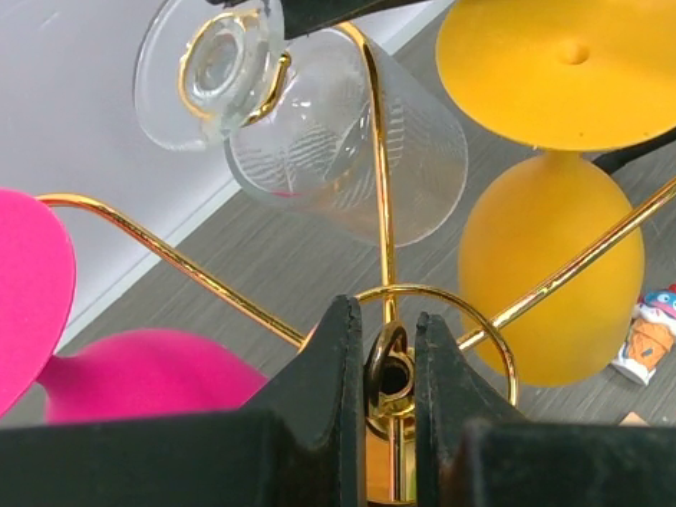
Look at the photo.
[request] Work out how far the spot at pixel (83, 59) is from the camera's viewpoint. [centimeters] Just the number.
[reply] 46
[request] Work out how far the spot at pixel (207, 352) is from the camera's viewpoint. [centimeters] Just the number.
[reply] 24
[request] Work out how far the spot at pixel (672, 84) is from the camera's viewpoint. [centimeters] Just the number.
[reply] 14
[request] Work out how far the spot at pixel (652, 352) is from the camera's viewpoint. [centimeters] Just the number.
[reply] 42
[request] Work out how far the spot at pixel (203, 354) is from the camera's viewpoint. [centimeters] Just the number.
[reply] 24
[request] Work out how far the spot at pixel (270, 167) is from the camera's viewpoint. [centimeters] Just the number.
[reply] 20
